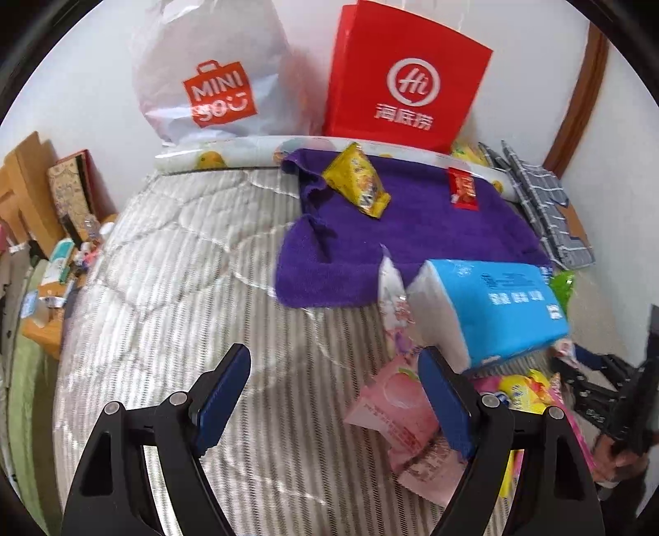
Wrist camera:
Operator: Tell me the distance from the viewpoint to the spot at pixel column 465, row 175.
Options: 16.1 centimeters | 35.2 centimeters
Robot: 35.2 centimeters
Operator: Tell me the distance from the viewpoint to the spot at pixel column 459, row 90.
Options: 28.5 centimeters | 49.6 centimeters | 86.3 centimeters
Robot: 28.5 centimeters
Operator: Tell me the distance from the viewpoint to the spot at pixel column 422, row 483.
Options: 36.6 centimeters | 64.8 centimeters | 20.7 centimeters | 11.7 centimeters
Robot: 11.7 centimeters
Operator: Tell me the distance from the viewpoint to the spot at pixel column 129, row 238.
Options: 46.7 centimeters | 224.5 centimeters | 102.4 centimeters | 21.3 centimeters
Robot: 21.3 centimeters
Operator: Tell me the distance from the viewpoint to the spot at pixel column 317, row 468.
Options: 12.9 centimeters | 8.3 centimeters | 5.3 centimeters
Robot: 12.9 centimeters
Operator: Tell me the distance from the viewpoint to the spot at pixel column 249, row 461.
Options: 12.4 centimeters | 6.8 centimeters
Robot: 12.4 centimeters
